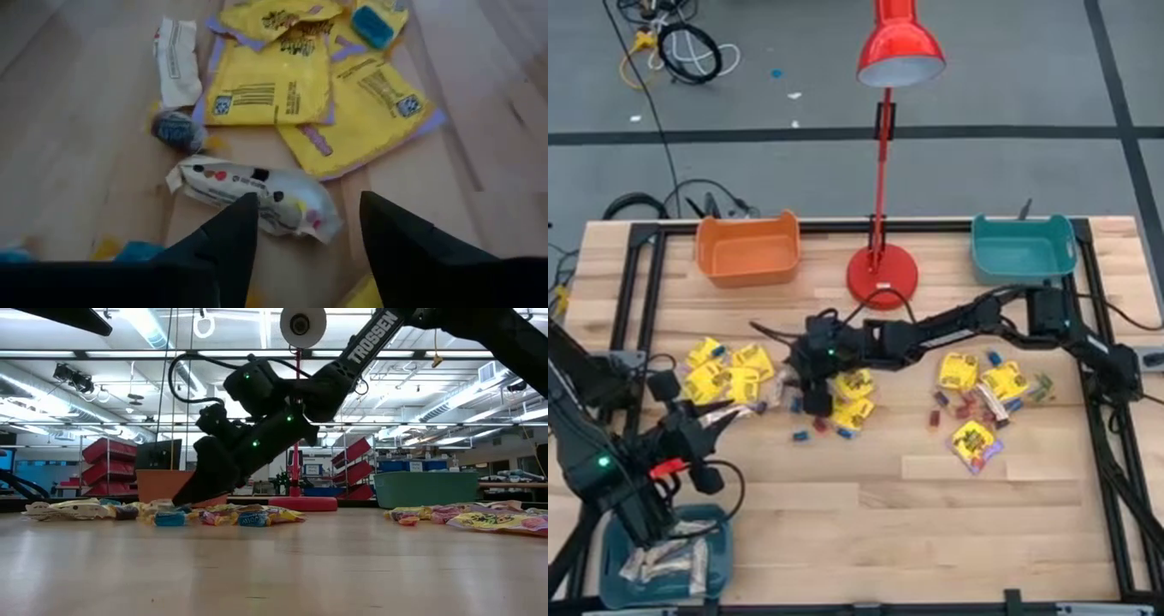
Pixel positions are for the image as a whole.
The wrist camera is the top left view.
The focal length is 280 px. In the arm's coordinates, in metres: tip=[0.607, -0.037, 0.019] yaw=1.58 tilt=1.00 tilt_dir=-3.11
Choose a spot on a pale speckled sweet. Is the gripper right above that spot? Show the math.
Pale speckled sweet: at (287, 198)
Spot straight below the gripper: (303, 202)
Offset right in the image ≈ -0.006 m
Offset up in the image ≈ 0.001 m
Image right, in the arm's axes = (cos(yaw), sin(yaw)) = (cos(1.58), sin(1.58)) = (-0.009, 1.000)
Image up, in the arm's axes = (-sin(yaw), cos(yaw)) = (-1.000, -0.009)
Move = offset right · image right + offset up · image up = -0.006 · (-0.009, 1.000) + 0.001 · (-1.000, -0.009) = (-0.001, -0.006) m
New position = tip + move = (0.607, -0.037) + (-0.001, -0.006) = (0.606, -0.043) m
Distance to move = √((-0.001)² + (-0.006)²) = 0.006 m
Lined up (within 0.02 m)? 0.006 < 0.02, so yes
